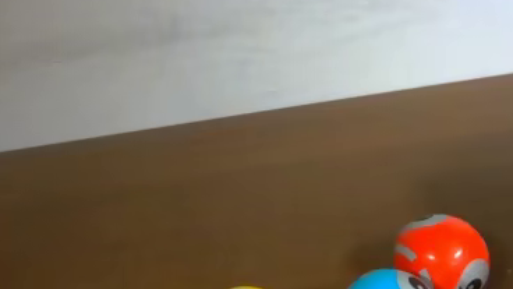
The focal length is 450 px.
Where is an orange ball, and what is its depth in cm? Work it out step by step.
Pixel: (441, 252)
Edges: (407, 225), (483, 286)
Span in the image = sqrt((483 - 407)^2 + (286 - 225)^2) = 97 px
True span ≈ 5.8 cm
Depth = focal length * true span / span in the image = 450 * 5.8 / 97 = 26.9 cm
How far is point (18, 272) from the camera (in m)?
0.41
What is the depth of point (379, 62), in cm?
60.1
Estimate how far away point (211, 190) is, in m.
0.47
